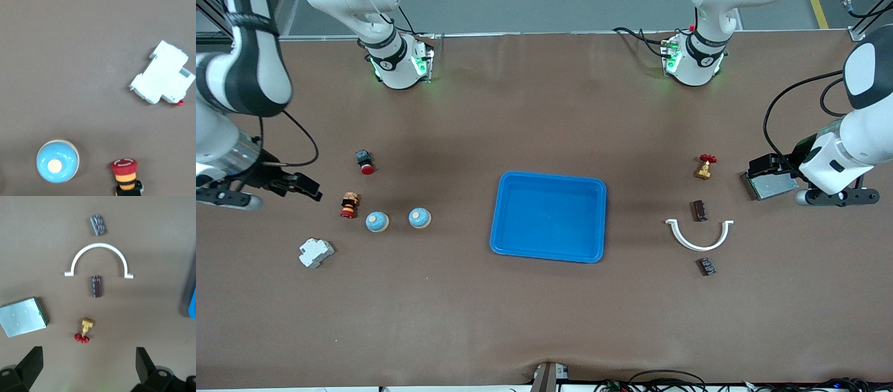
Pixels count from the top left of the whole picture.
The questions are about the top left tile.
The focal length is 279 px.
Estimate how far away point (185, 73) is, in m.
0.372
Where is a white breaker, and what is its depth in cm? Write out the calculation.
Pixel: (163, 72)
Edge pixels: (148, 102), (184, 52)
Span in the image = sqrt((184 - 148)**2 + (102 - 52)**2) = 62 px
Actual span ~ 8.1 cm
Depth = focal length * actual span / span in the image = 279 * 8.1 / 62 = 36.5 cm
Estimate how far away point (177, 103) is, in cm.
38.1
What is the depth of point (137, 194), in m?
0.392
